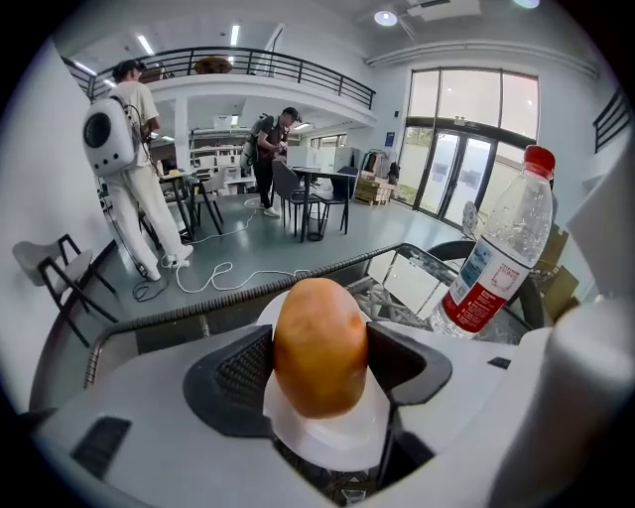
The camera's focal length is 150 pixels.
Is pixel (289, 238) out past 0.9 metres from the camera?
Answer:
Yes.
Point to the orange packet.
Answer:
This photo doesn't show any orange packet.
Give me the direct distance from pixel (344, 163) to the food at (320, 346). Give it in metres. Tell me briefly.
Answer:
5.73 metres or so.
